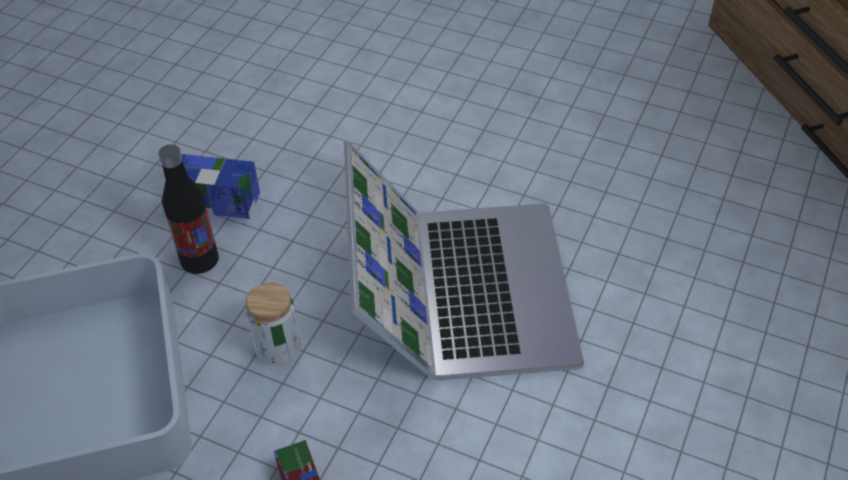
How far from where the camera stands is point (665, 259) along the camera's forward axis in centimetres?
158.1

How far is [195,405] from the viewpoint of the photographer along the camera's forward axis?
4.665ft

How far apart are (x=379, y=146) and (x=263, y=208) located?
23.4 centimetres

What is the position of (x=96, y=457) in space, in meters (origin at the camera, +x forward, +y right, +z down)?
(1.290, -0.413, 0.274)

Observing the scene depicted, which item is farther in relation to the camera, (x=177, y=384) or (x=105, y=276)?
(x=105, y=276)

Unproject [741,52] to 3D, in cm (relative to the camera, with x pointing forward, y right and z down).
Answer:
(186.4, 57.8, -34.1)

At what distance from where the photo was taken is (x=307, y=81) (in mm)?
1881

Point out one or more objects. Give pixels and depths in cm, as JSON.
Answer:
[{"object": "bottle", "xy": [187, 215], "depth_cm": 148.3}, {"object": "jar", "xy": [273, 323], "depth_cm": 139.1}]

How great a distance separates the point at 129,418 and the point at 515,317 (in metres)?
0.561

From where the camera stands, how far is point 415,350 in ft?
4.616

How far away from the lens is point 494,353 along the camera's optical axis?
4.776 ft

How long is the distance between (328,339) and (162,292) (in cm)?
24.5

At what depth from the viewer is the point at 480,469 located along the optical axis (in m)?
1.348

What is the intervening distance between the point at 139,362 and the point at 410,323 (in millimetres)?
395

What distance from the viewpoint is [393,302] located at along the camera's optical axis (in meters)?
1.411

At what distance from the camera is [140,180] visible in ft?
5.637

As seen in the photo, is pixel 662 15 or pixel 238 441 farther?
pixel 662 15

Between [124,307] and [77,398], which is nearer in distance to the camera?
[77,398]
